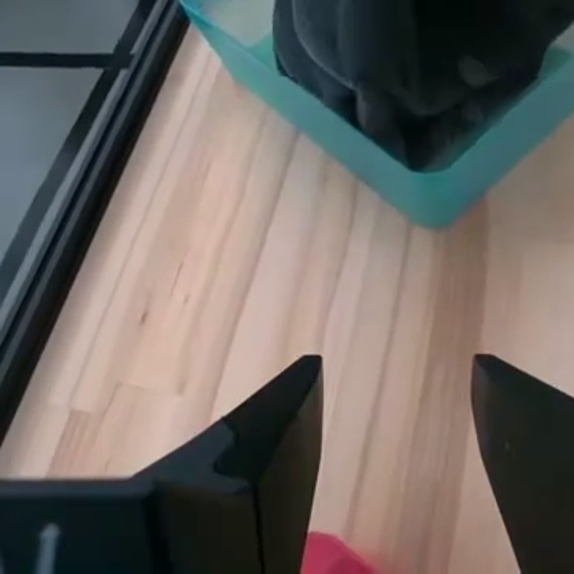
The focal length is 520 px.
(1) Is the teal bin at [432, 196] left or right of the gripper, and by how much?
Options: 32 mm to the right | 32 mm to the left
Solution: 32 mm to the right
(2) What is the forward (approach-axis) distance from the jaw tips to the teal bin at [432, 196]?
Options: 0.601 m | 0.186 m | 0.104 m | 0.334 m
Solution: 0.186 m
